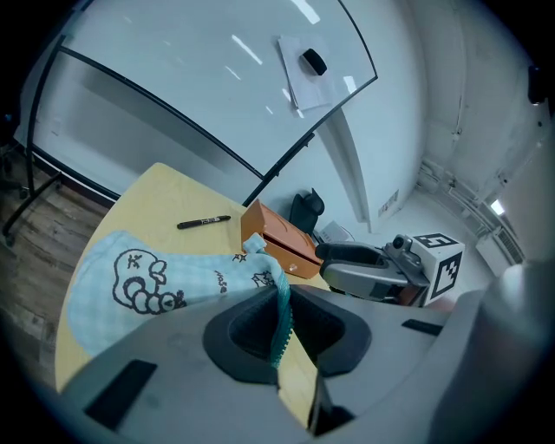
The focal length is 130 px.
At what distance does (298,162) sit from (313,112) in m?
0.471

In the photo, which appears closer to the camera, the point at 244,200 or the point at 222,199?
the point at 222,199

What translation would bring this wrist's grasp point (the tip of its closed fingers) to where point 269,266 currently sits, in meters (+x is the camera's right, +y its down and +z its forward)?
(-0.017, -0.014, 0.002)

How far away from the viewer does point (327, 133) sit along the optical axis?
84.3 cm

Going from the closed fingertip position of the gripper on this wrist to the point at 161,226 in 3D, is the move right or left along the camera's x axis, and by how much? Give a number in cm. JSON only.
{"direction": "left", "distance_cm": 19.2}

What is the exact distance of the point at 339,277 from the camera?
0.123m

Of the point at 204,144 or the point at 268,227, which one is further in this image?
the point at 204,144

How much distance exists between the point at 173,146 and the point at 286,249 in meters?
0.793

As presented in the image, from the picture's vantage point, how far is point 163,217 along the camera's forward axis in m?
0.177

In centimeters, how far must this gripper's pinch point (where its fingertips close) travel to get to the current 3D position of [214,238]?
18.6

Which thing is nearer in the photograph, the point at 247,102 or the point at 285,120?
the point at 247,102

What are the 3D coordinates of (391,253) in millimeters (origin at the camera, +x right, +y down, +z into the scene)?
(164, 47, 155)

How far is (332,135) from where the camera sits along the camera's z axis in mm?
871

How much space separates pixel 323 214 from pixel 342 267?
1455 millimetres

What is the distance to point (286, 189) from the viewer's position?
105.5 centimetres

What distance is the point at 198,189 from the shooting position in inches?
12.52

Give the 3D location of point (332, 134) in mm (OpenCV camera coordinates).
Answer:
(411, -673, 868)

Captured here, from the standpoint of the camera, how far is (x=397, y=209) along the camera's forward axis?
229.5 centimetres

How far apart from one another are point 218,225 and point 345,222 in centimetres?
197.3

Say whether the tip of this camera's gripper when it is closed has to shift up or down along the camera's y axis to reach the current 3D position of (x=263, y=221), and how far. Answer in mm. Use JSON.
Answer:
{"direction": "up", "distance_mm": 53}

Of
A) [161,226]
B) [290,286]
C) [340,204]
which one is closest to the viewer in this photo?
[290,286]

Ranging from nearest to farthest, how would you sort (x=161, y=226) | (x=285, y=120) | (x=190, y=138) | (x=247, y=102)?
(x=161, y=226)
(x=247, y=102)
(x=285, y=120)
(x=190, y=138)

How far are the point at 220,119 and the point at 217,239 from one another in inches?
16.62

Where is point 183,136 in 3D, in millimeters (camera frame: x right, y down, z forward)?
(-511, -453, 532)

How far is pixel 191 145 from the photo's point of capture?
1.903 feet

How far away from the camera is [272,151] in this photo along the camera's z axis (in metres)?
0.527

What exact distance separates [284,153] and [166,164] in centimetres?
66.5
